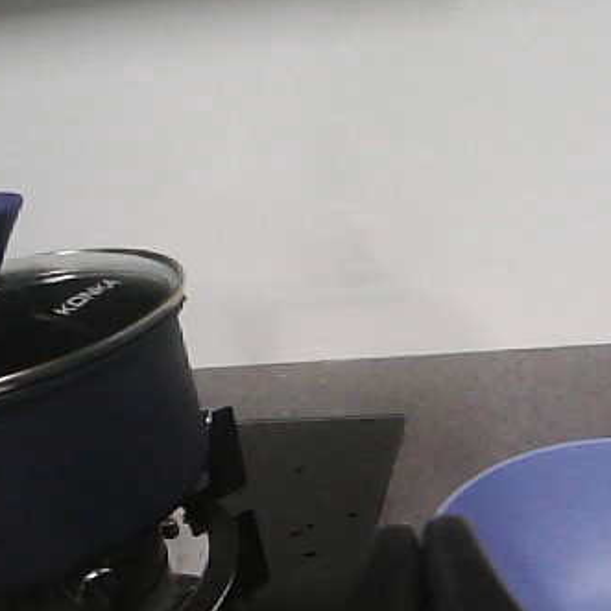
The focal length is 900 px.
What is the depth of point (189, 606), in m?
0.417
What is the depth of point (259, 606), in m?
0.423
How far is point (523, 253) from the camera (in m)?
0.642
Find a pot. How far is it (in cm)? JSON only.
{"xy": [19, 427], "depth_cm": 31.9}
